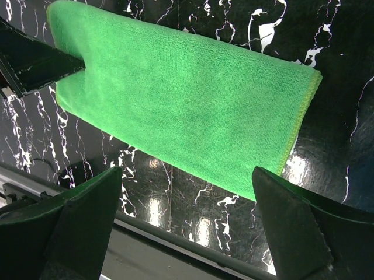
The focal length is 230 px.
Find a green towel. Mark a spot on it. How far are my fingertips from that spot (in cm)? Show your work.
Where the fingertips would meet: at (187, 172), depth ≈ 14.9 cm
Green towel: at (187, 99), depth ≈ 23.2 cm
Ahead = object depth - fingertip depth = 23.2 - 14.9 = 8.3 cm
Right of the fingertips ≈ 0.0 cm
Down from the fingertips ≈ -6.3 cm
Total distance = √(ahead² + right² + down²) = √(8.3² + 0.0² + (-6.3)²) = 10.4 cm
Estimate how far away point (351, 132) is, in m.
0.190
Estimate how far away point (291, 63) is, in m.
0.177
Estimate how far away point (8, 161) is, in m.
0.484
